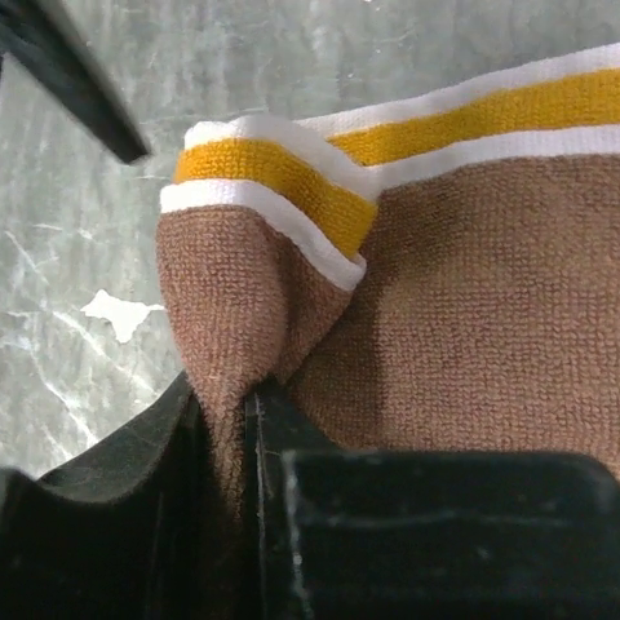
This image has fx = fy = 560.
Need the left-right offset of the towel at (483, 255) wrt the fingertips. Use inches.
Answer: Right: 2.2in.
